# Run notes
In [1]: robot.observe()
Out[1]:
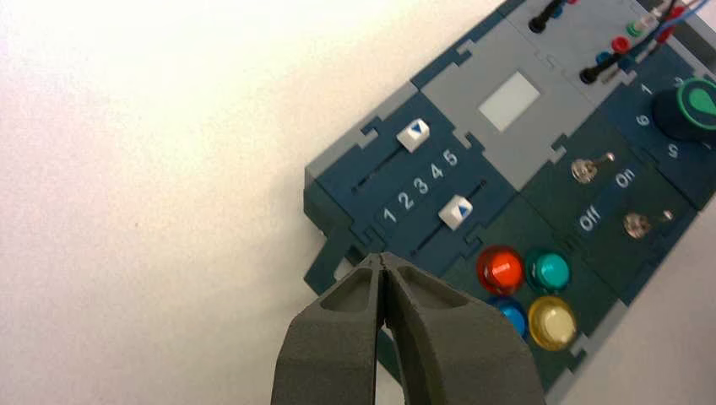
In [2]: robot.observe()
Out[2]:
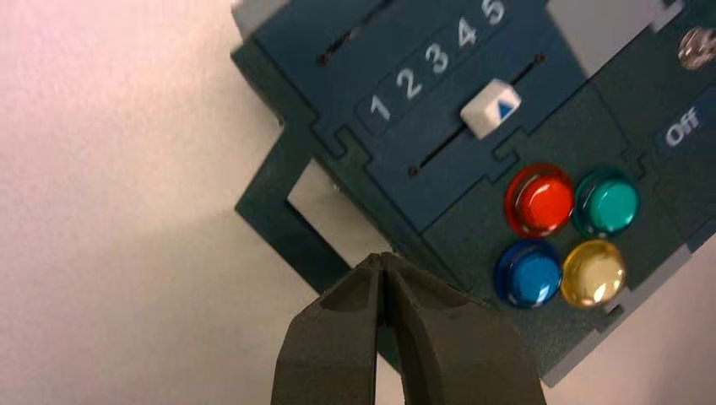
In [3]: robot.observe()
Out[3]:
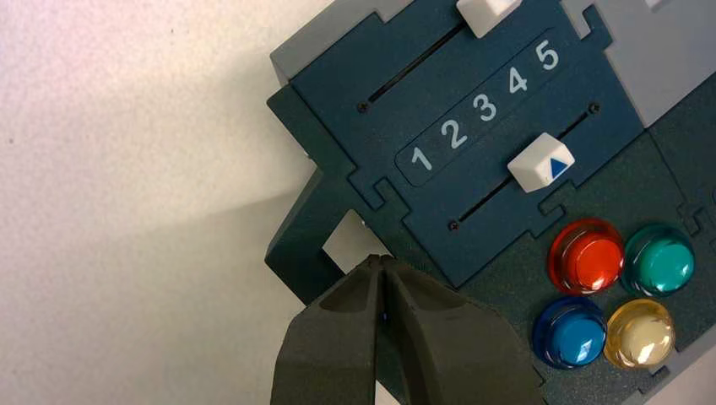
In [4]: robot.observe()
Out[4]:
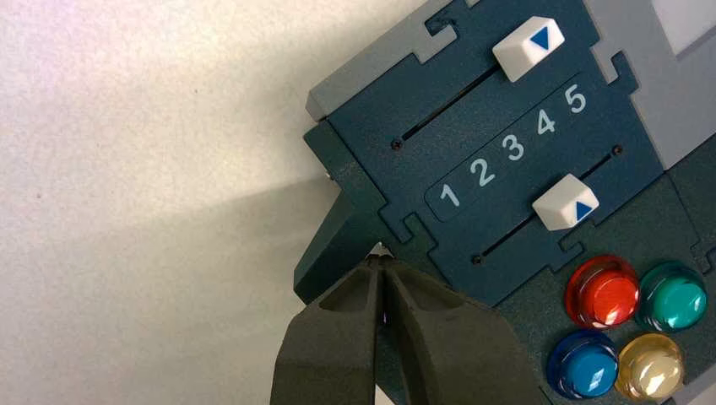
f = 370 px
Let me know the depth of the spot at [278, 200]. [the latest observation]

roughly 214 millimetres

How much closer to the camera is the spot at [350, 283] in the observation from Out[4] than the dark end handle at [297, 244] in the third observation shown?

22 millimetres

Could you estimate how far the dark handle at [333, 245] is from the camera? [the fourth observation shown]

roughly 135 millimetres

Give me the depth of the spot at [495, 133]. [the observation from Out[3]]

roughly 127 millimetres

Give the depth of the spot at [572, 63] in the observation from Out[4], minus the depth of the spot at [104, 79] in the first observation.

-182 millimetres

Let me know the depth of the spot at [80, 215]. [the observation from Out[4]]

roughly 199 millimetres

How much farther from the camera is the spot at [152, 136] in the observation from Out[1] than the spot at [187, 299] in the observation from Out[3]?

103 millimetres

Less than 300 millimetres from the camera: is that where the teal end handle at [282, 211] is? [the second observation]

yes

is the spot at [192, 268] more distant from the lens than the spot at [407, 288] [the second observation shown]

yes

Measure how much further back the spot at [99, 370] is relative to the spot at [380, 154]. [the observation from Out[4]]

roughly 88 millimetres

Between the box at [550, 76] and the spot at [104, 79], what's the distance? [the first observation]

roughly 371 millimetres

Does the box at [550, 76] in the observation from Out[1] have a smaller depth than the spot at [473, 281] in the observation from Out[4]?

no

